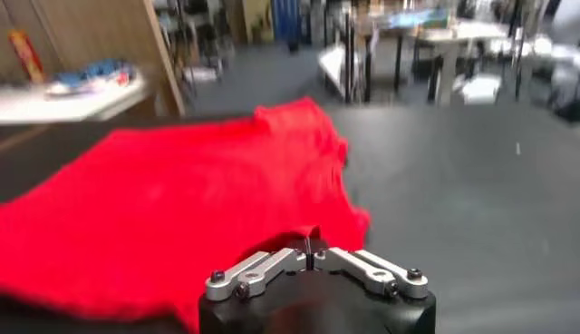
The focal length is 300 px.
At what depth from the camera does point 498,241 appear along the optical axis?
0.31 metres

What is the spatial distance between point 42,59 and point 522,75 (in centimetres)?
356.4

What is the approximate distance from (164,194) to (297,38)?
6.43 m

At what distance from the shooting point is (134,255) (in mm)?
326

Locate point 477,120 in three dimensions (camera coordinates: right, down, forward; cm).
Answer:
(35.3, -9.9, 56.5)

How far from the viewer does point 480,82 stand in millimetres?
2589

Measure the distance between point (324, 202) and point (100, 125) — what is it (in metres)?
0.65

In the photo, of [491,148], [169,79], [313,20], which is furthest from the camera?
[313,20]

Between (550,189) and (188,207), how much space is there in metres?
0.47

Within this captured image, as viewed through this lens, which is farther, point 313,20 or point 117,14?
point 313,20

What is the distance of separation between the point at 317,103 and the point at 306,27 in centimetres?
388.9

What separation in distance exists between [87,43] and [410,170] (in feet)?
5.42

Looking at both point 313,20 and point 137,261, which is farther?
point 313,20

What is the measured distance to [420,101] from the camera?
296.0cm

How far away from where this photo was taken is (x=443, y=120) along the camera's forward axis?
1.898ft

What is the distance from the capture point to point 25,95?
1.11 metres

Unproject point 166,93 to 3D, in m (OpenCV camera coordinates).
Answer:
(-0.566, -0.351, 1.338)

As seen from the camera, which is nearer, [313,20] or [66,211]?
[66,211]

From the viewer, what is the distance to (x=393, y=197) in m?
0.39

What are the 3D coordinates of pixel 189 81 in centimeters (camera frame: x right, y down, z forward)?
(-148.4, -131.6, 431.6)

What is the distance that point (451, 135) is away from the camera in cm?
52.2

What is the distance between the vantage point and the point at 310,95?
3.43 meters

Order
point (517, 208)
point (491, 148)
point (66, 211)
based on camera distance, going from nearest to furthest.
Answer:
point (517, 208), point (66, 211), point (491, 148)
